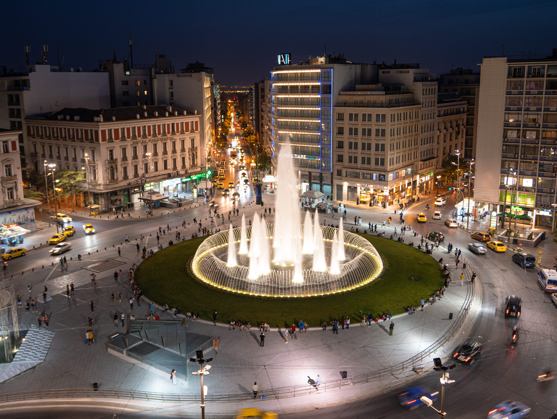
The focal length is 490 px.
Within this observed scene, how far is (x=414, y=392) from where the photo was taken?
32.5 meters

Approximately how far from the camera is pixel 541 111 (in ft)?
233

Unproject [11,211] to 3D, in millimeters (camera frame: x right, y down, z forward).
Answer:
(-39271, 264, 71500)

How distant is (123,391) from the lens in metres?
33.9

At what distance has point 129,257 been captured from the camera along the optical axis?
61.7 metres

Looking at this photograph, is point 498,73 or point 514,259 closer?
point 514,259

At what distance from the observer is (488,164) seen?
7656cm

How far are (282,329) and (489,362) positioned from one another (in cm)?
1660

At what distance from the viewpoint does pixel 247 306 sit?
46406 mm

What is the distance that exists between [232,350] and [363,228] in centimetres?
4067

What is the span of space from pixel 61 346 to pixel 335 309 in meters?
24.0

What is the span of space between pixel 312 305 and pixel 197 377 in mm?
14425

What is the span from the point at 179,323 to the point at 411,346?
62.9 feet

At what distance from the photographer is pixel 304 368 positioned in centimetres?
3647

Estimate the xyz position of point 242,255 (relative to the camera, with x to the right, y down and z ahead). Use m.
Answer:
(-4.49, 5.78, 60.53)

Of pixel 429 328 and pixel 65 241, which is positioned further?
pixel 65 241

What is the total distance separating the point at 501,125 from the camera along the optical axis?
74625mm

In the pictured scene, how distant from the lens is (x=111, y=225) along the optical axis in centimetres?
7700

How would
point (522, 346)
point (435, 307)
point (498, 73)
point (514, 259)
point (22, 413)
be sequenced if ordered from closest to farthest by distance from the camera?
point (22, 413) < point (522, 346) < point (435, 307) < point (514, 259) < point (498, 73)

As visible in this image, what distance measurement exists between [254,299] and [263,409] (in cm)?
1633

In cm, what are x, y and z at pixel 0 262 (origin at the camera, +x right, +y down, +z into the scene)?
(-2569, 487, 4491)

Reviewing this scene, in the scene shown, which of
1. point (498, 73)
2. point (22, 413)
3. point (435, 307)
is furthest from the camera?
point (498, 73)
